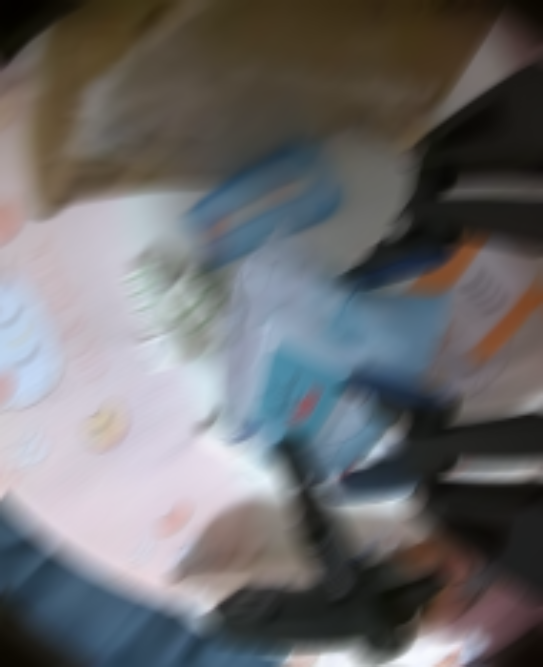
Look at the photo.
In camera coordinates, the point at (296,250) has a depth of 115 mm.
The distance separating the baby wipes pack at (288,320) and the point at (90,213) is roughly 362 mm.
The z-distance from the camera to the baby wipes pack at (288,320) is 113 mm.
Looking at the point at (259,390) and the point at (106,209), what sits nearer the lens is the point at (259,390).
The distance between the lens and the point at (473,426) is 46 mm.
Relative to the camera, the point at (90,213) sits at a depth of 266 mm.
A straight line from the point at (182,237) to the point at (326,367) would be 250 mm long.
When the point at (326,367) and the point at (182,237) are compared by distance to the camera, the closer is the point at (326,367).
